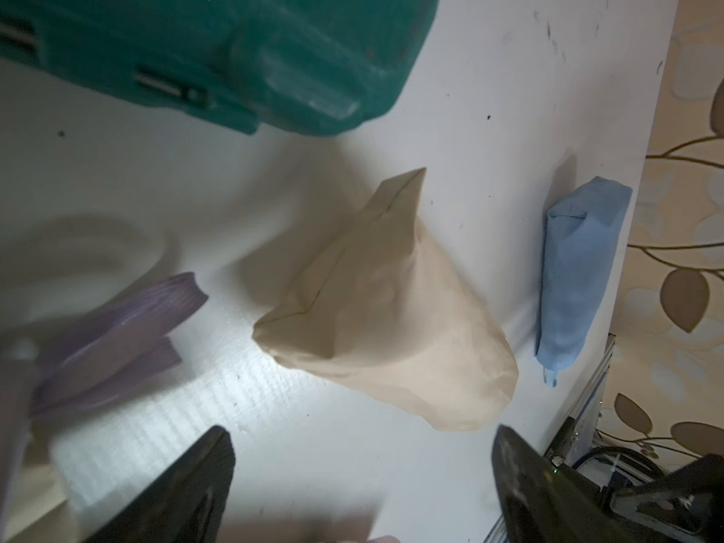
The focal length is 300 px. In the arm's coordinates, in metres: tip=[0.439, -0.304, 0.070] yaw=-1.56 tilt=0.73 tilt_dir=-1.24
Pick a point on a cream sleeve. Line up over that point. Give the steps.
Cream sleeve: at (390, 320)
Going straight down, the gripper lands at: (291, 372)
Gap right in the picture ≈ 0.014 m
Gap up in the picture ≈ 0.034 m
Picture right, in the arm's axes = (cos(yaw), sin(yaw)) = (cos(-1.56), sin(-1.56)) = (0.011, -1.000)
Picture up, in the arm's axes = (-sin(yaw), cos(yaw)) = (1.000, 0.011)
Move = gap right · picture right + gap up · picture up = 0.014 · (0.011, -1.000) + 0.034 · (1.000, 0.011) = (0.034, -0.014) m
New position = tip + move = (0.439, -0.304) + (0.034, -0.014) = (0.473, -0.318) m
Length of the move = √(0.034² + (-0.014)²) = 0.037 m
Already lined up (within 0.02 m)? 0.037 ≥ 0.02, so no
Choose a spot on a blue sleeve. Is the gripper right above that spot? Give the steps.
Blue sleeve: at (580, 273)
Going straight down, the gripper lands at: (291, 372)
Gap right in the picture ≈ 0.242 m
Gap up in the picture ≈ 0.006 m
Picture right, in the arm's axes = (cos(yaw), sin(yaw)) = (cos(-1.56), sin(-1.56)) = (0.011, -1.000)
Picture up, in the arm's axes = (-sin(yaw), cos(yaw)) = (1.000, 0.011)
Move = gap right · picture right + gap up · picture up = 0.242 · (0.011, -1.000) + 0.006 · (1.000, 0.011) = (0.009, -0.242) m
New position = tip + move = (0.439, -0.304) + (0.009, -0.242) = (0.448, -0.546) m
Length of the move = √(0.009² + (-0.242)²) = 0.242 m
Lined up (within 0.02 m)? 0.242 ≥ 0.02, so no
